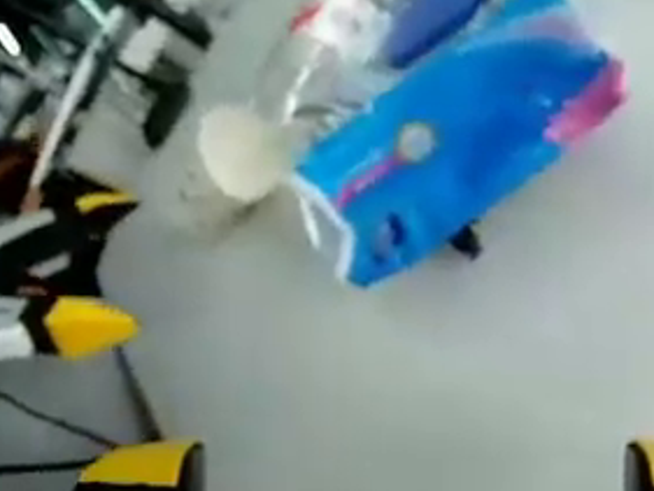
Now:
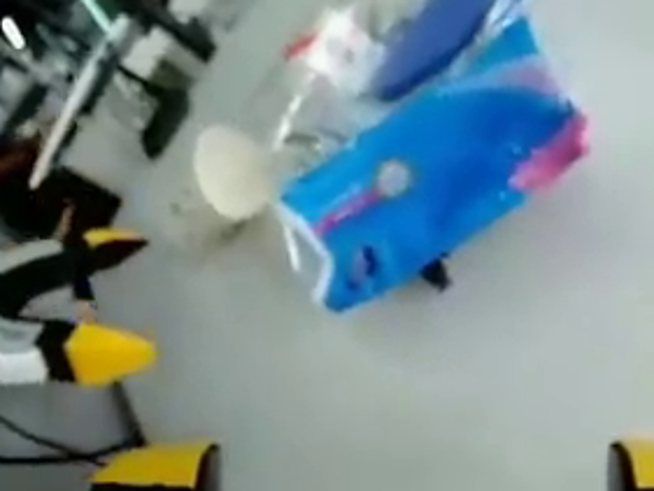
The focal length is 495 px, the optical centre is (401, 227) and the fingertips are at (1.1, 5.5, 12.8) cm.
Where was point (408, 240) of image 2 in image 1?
[437, 206]
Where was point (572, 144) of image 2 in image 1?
[609, 92]
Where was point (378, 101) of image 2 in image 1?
[389, 68]
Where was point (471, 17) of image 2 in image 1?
out of view
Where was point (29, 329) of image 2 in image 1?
[14, 305]
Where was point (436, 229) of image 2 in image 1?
[467, 191]
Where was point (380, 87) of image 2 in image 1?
[390, 54]
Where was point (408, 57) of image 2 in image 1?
[420, 20]
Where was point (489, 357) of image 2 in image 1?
[527, 327]
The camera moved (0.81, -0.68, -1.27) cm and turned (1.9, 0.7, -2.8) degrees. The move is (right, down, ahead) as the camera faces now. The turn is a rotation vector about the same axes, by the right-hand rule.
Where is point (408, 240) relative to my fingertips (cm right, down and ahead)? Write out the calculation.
Match in image 1: (437, 206)
Lens distortion: small
Without the rotation = (437, 206) rotated by (-1.9, -0.7, 2.8) degrees = (431, 224)
Disparity in x = 431 - 408 = 23 px
Pixels from centre = 431 - 401 = 30 px
Depth = (focal length * move right - pixels from centre * move ahead) / disparity = (495 * 0.81 - 30 * (-1.27)) / 23 = (400.95 - (-38.1)) / 23 = 439.05 / 23 = 19.1 cm
Right of the camera = (x - centre x) * depth / focal length = (408 - 401) * 19.1 / 495 = 0.3 cm
Down from the camera = (y - centre y) * depth / focal length = (240 - 227) * 19.1 / 495 = 0.5 cm
From the fingertips = (right, down, depth) - fingertips = (0.3, 0.5, 19.1) - (1.1, 5.5, 12.8) = (-0.8, -5.0, 6.3) cm
If I closed now, would that point be between the fingertips? no
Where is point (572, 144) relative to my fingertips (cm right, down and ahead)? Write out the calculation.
Match in image 1: (609, 92)
Lens distortion: too large to triangulate
Estimated depth: about 16.0 cm
Right of the camera: about 5.8 cm
Down from the camera: about -2.8 cm
From the fingertips = (right, down, depth) - fingertips = (5.8, -2.8, 16.0) - (1.1, 5.5, 12.8) = (4.7, -8.3, 3.2) cm
If I closed now, would that point be between the fingertips? no
